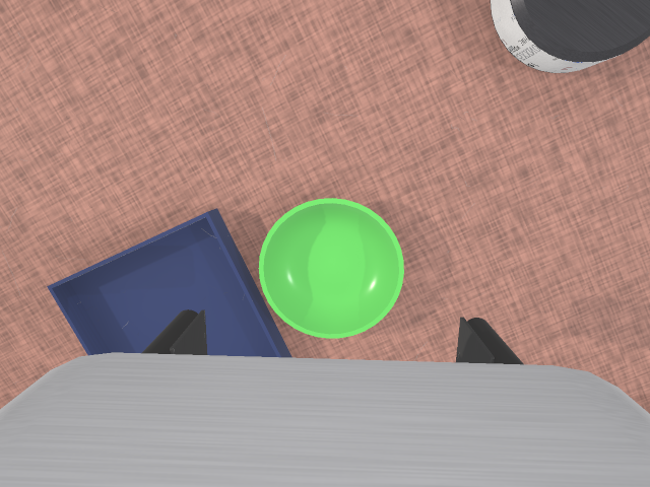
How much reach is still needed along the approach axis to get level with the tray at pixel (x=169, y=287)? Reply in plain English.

Measured along the approach axis, the fingertips are short of the tray at pixel (x=169, y=287) by 121 millimeters.

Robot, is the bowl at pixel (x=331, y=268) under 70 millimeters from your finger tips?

No

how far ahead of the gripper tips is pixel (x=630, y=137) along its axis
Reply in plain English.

Pixel (x=630, y=137) lies ahead of the gripper tips, along the gripper axis, by 119 millimeters.

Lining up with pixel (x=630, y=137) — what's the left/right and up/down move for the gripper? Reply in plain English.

The alignment correction needed for pixel (x=630, y=137) in the gripper's frame is 178 millimeters right and 76 millimeters up.

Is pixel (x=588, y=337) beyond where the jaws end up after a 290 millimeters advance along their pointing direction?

No

